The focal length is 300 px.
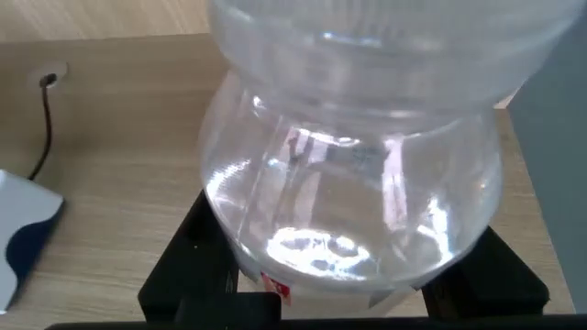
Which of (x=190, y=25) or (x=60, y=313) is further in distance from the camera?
(x=190, y=25)

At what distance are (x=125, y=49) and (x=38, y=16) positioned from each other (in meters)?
0.12

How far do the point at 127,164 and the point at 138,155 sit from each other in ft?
0.05

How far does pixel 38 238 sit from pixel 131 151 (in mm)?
109

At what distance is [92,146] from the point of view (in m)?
0.32

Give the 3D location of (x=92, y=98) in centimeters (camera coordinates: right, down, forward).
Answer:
(-24.1, -7.9, 35.8)

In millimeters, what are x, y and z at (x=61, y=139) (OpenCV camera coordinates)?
(-256, -27, 330)

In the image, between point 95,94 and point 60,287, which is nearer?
point 60,287

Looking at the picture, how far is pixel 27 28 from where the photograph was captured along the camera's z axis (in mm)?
424

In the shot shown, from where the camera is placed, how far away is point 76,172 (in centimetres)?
30.2

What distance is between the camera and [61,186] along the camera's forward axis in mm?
295

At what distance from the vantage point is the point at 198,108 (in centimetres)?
33.2

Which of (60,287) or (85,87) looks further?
(85,87)

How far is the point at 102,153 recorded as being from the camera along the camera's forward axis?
1.019 ft

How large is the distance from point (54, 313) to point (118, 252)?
6.0 cm

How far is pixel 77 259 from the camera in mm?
250

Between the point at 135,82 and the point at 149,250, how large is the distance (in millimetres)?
223

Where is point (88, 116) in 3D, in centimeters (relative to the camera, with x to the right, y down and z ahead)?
(-23.4, -5.4, 34.2)

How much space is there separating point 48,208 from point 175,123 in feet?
0.46

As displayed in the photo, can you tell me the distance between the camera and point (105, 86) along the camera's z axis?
0.37m

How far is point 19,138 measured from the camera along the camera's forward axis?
341 millimetres
